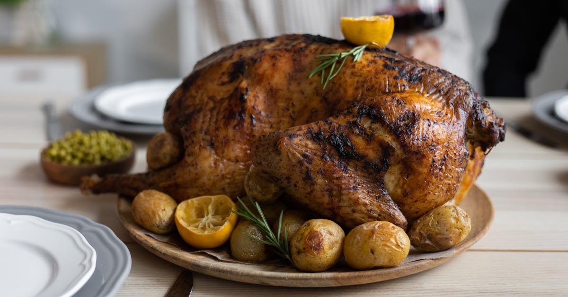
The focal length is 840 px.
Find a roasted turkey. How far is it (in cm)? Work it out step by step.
Position in the image: (323, 131)
Opposite edges: (84, 180), (502, 134)
Apparent size = sqrt((502 - 84)^2 + (180 - 134)^2) = 421 px
Actual size: about 41.2 cm
Distance = focal length * actual size / apparent size = 840 * 41.2 / 421 = 82.2 cm
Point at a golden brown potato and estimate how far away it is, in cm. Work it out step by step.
Position in the image: (376, 245)
Opposite edges: (343, 249), (409, 240)
Apparent size = sqrt((409 - 343)^2 + (249 - 240)^2) = 67 px
Actual size: about 5.9 cm
Distance = focal length * actual size / apparent size = 840 * 5.9 / 67 = 74.0 cm
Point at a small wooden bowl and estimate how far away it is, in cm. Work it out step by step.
Position in the image: (84, 170)
Opposite edges: (45, 172), (133, 164)
Apparent size = sqrt((133 - 45)^2 + (172 - 164)^2) = 88 px
Actual size: about 10.5 cm
Distance = focal length * actual size / apparent size = 840 * 10.5 / 88 = 100.2 cm
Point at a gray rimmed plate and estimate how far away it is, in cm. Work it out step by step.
Position in the image: (104, 121)
Opposite edges: (72, 102), (163, 131)
Apparent size = sqrt((163 - 72)^2 + (131 - 102)^2) = 96 px
Actual size: about 13.9 cm
Distance = focal length * actual size / apparent size = 840 * 13.9 / 96 = 121.6 cm
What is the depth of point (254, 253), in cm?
77.9
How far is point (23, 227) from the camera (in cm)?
76.7
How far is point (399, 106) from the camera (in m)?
0.792
